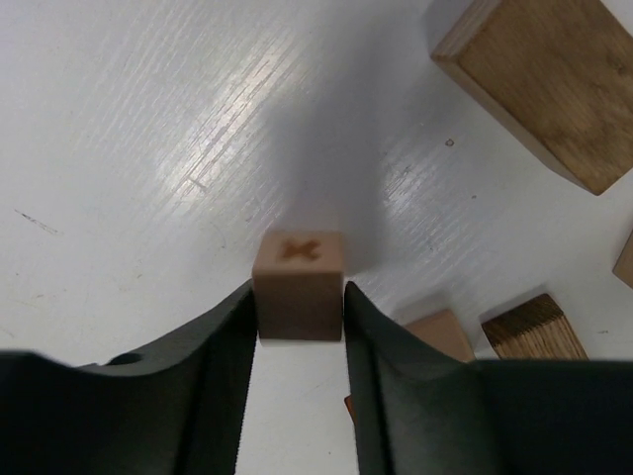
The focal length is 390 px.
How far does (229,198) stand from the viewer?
5.72 inches

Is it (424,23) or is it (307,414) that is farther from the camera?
(307,414)

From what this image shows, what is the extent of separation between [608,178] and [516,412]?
0.104m

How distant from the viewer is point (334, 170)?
139 millimetres

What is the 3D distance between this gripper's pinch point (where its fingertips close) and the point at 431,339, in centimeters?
5.7

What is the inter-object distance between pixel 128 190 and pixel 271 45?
7.5cm

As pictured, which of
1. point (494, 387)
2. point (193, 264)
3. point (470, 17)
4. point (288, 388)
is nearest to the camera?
point (494, 387)

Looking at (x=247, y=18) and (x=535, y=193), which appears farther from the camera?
(x=535, y=193)

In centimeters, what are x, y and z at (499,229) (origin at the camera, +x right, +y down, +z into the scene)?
(7.0, -0.4, 14.6)

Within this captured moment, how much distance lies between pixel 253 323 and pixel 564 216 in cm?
12.0

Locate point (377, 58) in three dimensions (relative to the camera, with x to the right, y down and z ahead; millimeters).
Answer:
(20, -57, 122)

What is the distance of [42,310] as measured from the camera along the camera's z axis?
6.85 inches

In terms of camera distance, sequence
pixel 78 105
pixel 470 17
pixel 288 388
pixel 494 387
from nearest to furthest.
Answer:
pixel 494 387
pixel 470 17
pixel 78 105
pixel 288 388

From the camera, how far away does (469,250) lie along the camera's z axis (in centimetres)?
15.1

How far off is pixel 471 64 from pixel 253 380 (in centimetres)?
16.0

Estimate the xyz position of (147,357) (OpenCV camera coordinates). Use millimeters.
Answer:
(-32, 23, 75)

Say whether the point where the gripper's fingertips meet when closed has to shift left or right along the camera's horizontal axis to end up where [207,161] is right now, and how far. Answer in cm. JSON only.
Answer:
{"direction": "left", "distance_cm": 3.3}

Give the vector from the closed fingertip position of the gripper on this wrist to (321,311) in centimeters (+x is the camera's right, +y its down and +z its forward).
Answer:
(0.8, 0.6, -1.9)

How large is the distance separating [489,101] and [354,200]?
55 millimetres

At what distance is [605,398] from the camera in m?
0.032

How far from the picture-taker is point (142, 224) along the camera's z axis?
15.2 cm

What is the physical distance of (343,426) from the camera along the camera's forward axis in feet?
0.655

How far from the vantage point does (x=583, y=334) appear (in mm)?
167

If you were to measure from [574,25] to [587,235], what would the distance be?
3.35 inches

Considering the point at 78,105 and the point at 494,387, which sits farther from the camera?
the point at 78,105

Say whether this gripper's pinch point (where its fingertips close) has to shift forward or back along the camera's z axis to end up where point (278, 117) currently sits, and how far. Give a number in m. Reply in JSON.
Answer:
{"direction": "back", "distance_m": 0.018}

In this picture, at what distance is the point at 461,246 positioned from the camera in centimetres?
15.0
